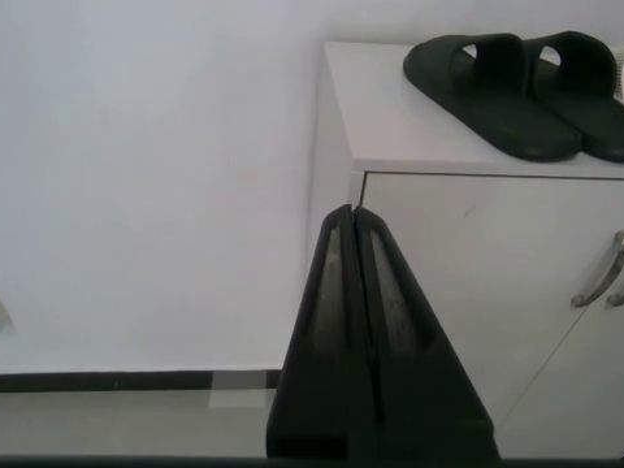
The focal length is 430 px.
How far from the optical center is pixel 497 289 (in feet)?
1.204

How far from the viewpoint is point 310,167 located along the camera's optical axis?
59.2 centimetres

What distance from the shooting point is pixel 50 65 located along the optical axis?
0.496 meters

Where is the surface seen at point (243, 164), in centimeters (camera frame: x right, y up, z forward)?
(-9.4, 9.6, 58.5)

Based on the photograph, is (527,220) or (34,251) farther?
(34,251)

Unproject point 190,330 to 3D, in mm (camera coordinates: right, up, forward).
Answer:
(-229, -183, 795)

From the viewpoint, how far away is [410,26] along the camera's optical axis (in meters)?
0.500

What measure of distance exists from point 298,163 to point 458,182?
1.070 ft

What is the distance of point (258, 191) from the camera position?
0.612 metres

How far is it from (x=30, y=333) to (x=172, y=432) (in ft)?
1.075

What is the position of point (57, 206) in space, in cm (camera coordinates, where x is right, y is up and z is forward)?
(-36.6, 4.0, 60.9)

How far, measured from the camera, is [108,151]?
563 mm

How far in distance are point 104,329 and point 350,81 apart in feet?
2.148

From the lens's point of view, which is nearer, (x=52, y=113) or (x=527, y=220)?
(x=527, y=220)

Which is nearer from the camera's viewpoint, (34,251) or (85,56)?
(85,56)

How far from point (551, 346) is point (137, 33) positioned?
0.572 metres

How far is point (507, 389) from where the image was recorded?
48.8 cm

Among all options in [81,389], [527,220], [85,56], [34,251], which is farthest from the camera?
[81,389]

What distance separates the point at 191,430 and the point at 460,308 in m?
0.689

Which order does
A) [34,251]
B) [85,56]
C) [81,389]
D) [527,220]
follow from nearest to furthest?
[527,220] < [85,56] < [34,251] < [81,389]

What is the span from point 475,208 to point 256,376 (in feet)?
2.328

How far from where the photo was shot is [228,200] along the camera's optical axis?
24.35 inches

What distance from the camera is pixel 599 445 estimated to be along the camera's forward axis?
636mm
